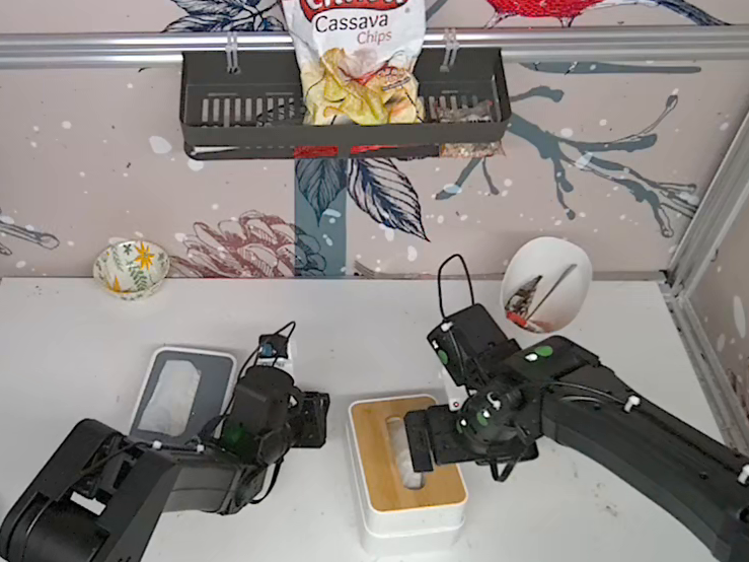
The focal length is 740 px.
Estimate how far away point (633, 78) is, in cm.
103.3
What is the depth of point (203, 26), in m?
0.96
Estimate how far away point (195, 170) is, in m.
1.13
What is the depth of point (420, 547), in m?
0.92
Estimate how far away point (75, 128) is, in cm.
107.1
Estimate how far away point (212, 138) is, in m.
0.93
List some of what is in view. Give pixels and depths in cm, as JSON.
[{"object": "aluminium horizontal frame bar", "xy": [612, 46], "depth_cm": 96.1}, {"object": "floral ceramic bowl", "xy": [129, 269], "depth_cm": 122.3}]
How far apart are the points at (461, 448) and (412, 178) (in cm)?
52.6
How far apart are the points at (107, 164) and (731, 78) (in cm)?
89.6
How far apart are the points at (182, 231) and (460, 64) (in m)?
0.52
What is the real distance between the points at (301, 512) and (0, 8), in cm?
74.5
